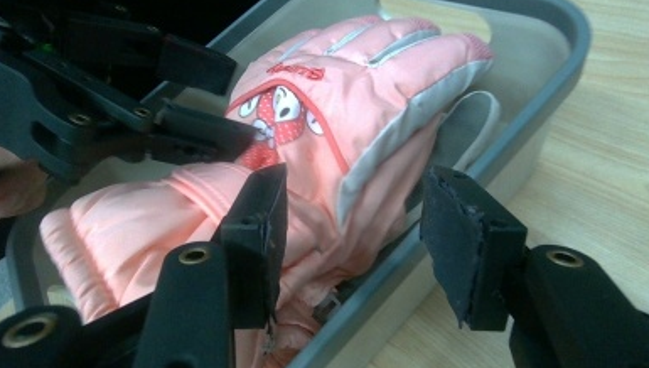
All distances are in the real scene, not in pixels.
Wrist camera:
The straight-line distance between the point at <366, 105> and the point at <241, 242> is 89 mm.
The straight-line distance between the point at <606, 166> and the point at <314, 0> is 211 mm.
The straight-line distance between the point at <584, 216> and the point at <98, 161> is 223 mm.
